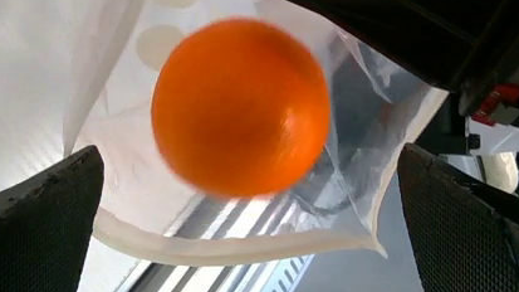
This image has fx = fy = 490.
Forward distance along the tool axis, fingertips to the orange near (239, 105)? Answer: 19 millimetres
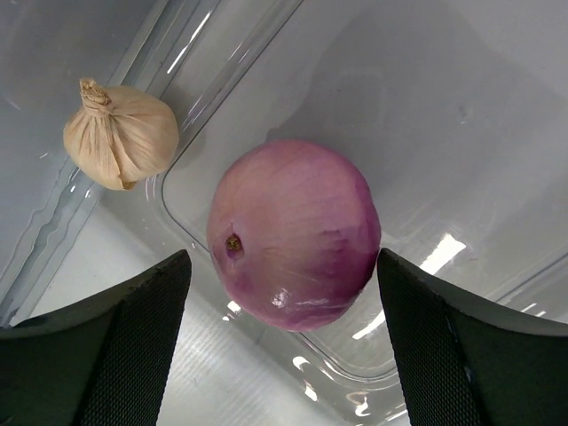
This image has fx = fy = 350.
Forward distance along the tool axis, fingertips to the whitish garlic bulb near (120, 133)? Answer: 33 millimetres
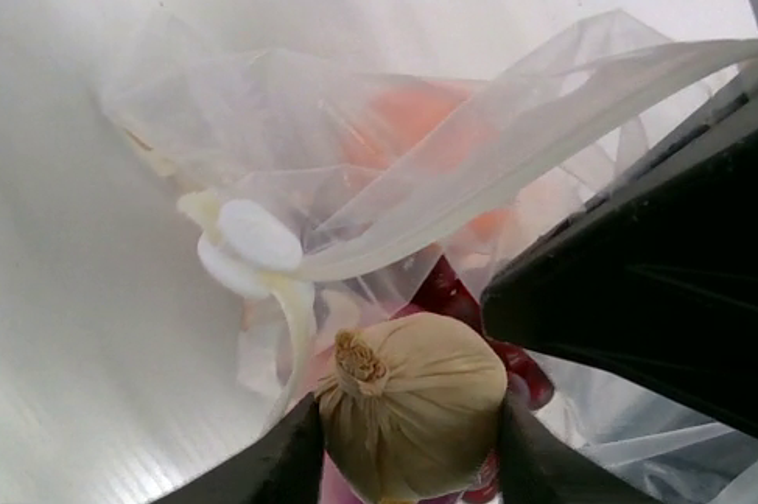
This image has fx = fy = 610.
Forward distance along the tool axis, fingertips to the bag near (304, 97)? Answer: 201 millimetres
